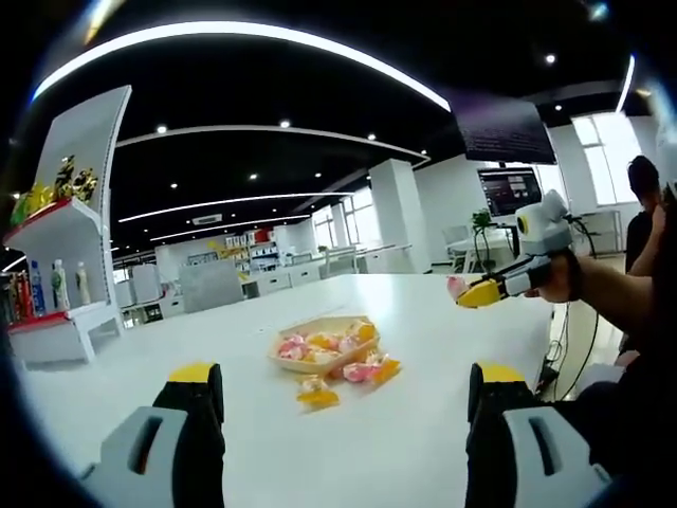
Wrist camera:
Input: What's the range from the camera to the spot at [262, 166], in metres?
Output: 3.921 metres.
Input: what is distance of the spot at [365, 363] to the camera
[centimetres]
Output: 30.3 centimetres.
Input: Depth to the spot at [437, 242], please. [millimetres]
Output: 4944 millimetres.
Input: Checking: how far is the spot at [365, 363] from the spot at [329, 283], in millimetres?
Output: 905 millimetres.
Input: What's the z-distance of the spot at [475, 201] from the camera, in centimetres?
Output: 405.0 centimetres.
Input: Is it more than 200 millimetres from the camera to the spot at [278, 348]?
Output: Yes.
